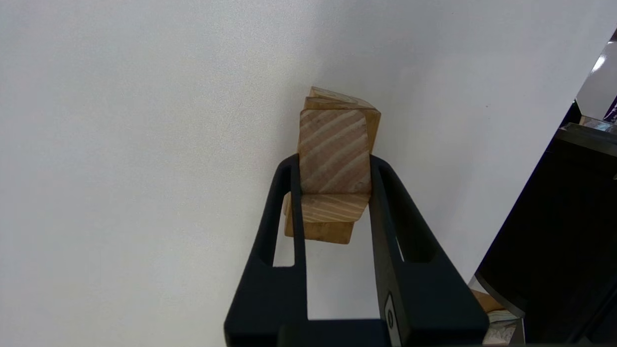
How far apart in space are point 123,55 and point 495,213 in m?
0.210

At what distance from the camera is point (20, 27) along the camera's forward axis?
0.142 m

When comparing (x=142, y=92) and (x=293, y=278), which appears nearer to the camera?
(x=293, y=278)

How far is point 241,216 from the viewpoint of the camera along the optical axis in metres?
0.178

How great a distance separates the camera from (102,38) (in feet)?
0.474

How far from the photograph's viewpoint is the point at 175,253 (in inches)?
7.34

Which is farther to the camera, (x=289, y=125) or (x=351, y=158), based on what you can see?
(x=289, y=125)

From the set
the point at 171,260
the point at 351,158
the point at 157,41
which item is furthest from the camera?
the point at 171,260

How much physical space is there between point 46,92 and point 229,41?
0.091m

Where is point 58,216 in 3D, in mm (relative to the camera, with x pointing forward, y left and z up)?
(177, 138, -24)

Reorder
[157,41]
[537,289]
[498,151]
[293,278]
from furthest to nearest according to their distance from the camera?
[537,289] > [498,151] > [157,41] > [293,278]

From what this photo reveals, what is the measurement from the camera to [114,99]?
0.154 meters

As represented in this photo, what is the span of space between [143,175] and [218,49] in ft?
0.251

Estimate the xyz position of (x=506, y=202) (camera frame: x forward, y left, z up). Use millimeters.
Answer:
(179, -113, -17)

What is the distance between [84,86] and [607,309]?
0.321 meters

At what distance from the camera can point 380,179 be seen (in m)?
0.110

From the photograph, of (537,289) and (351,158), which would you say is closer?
(351,158)

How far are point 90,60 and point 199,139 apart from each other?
0.058 metres

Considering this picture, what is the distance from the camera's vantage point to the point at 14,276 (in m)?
0.190

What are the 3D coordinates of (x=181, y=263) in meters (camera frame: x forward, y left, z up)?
(0.189, 0.075, -0.053)

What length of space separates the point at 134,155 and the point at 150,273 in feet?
0.244

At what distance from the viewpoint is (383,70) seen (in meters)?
0.152

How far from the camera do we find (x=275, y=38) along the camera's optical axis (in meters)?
0.146
